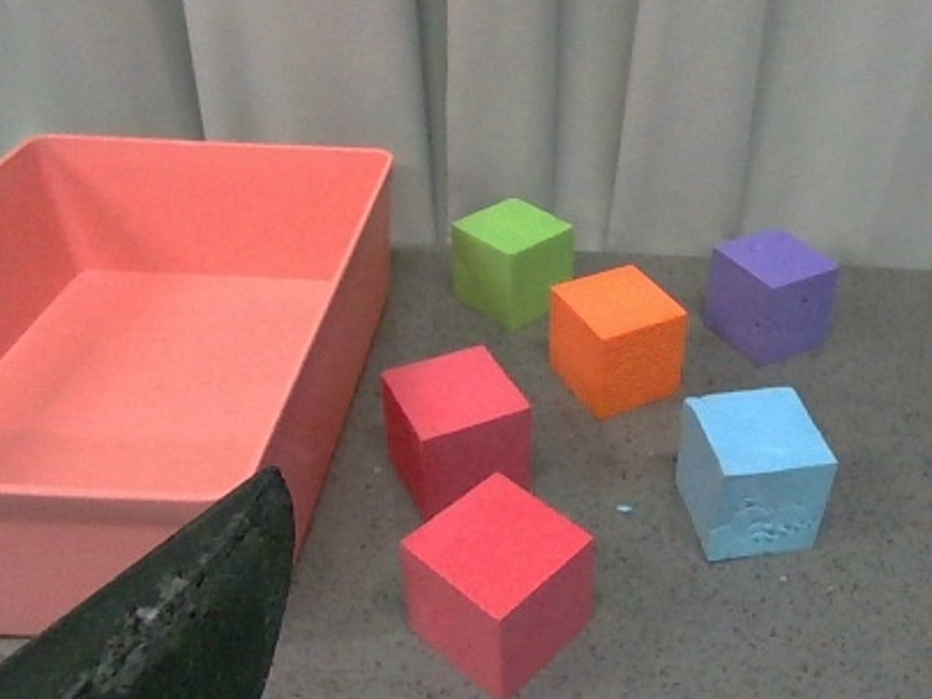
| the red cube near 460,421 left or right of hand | left |
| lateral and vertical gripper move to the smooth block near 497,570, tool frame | left 4.6 centimetres; down 20.4 centimetres |
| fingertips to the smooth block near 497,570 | 28.8 centimetres |
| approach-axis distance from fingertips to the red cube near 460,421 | 29.3 centimetres |
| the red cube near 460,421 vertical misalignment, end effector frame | down 19.6 centimetres |
